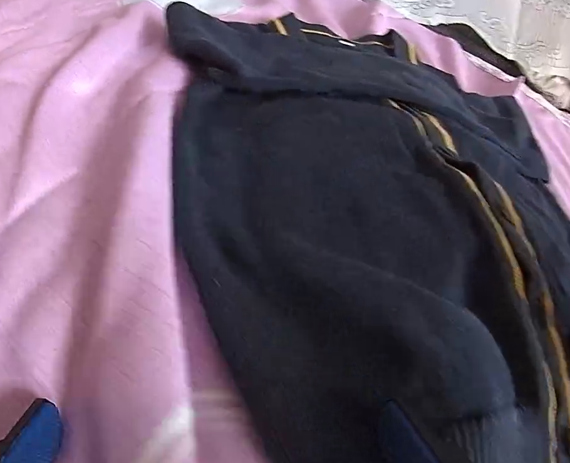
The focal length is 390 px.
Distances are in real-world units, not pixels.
For the log: distance between point [292, 228] and point [106, 327]? Round it. Tell me briefly. Answer: Estimated: 8 cm.
Please report the distance between the lens and point [27, 109]. Round it. Answer in a sentence. Answer: The depth is 19 cm.
Estimate the real-world distance between point [500, 352] and point [27, 109]. Round it. Tell me briefly. Answer: Roughly 27 cm in a straight line.
